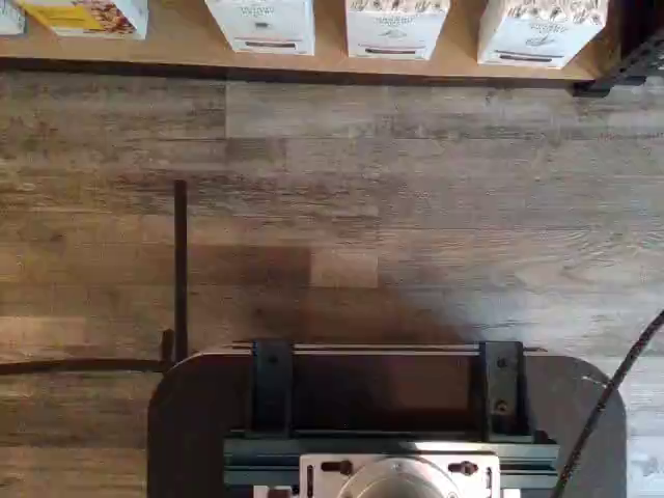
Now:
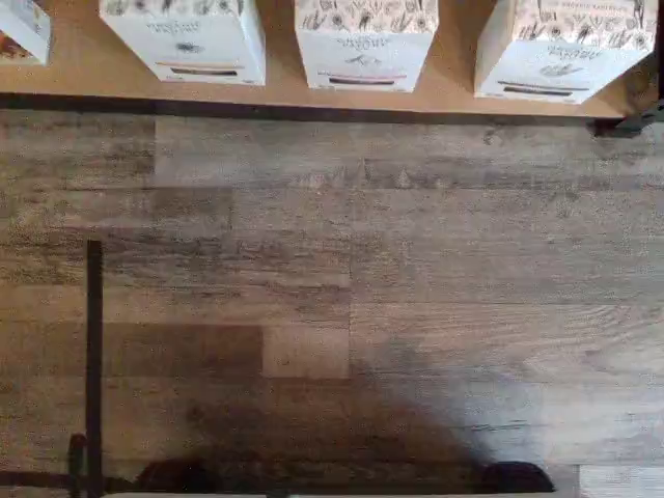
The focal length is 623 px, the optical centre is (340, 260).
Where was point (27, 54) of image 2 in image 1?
[134, 31]
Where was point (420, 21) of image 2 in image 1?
[436, 4]
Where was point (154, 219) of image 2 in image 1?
[225, 163]
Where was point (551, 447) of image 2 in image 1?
[536, 341]
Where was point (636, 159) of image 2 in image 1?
[606, 114]
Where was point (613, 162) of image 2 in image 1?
[588, 117]
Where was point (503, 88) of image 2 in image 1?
[499, 56]
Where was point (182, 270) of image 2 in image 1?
[248, 203]
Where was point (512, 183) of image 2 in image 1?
[507, 133]
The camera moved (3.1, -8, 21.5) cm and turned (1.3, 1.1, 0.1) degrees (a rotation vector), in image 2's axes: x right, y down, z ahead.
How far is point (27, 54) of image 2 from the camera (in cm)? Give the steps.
In image 1: (134, 31)
Lens distortion: small
Without the rotation = (134, 31) rotated by (-1.3, -1.1, -0.1) degrees = (122, 46)
Shift in x = 122 − 27 = 95 px
Pixels from centre = 122 − 340 = -218 px
Depth = (focal length × move right − pixels from centre × move ahead) / shift = (623 × 3.1 − (-218) × 21.5) / 95 = (1931.3 − (-4687)) / 95 = 6618.3 / 95 = 69.7 cm
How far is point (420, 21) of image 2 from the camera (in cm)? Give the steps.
In image 1: (436, 4)
Lens distortion: small
Without the rotation = (436, 4) rotated by (-1.3, -1.1, -0.1) degrees = (423, 21)
Shift in x = 423 − 420 = 3 px, too small to triangulate
Depth ≈ 53.3 cm
